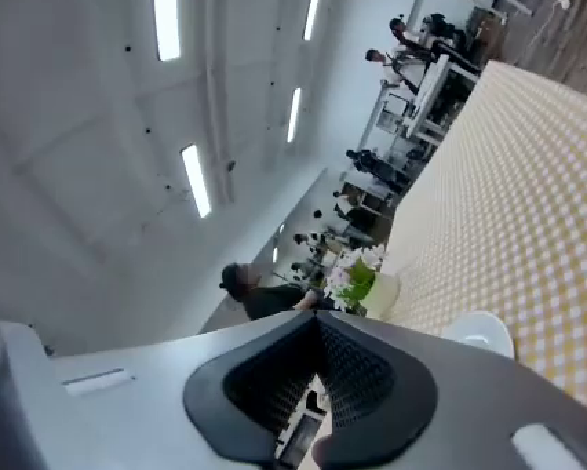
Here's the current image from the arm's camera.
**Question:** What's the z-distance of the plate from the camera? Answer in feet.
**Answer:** 0.7

